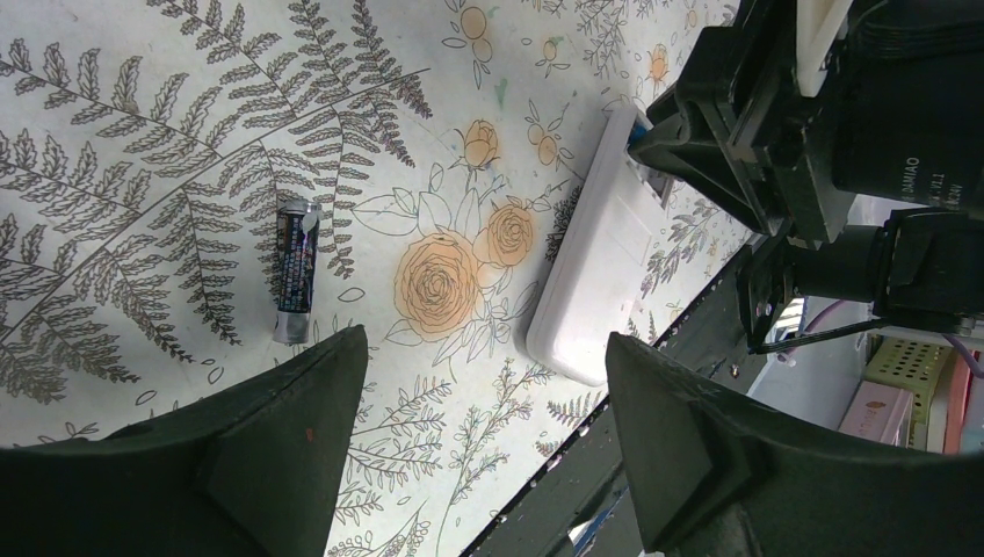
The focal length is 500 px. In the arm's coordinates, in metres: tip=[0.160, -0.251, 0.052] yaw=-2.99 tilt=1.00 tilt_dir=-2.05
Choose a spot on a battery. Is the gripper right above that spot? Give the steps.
Battery: pixel (298, 214)
Going straight down, the gripper lands at: (404, 323)
Gap right in the image ≈ -0.041 m
Gap up in the image ≈ 0.039 m
Image right, in the arm's axes = (cos(yaw), sin(yaw)) = (cos(-2.99), sin(-2.99)) = (-0.989, -0.151)
Image up, in the arm's axes = (-sin(yaw), cos(yaw)) = (0.151, -0.989)
Move = gap right × image right + gap up × image up = -0.041 × (-0.989, -0.151) + 0.039 × (0.151, -0.989) = (0.046, -0.032) m
New position = tip + move = (0.160, -0.251) + (0.046, -0.032) = (0.206, -0.283) m
Length of the move = √(0.046² + (-0.032)²) = 0.056 m
Lined up (within 0.02 m)? 0.056 ≥ 0.02, so no
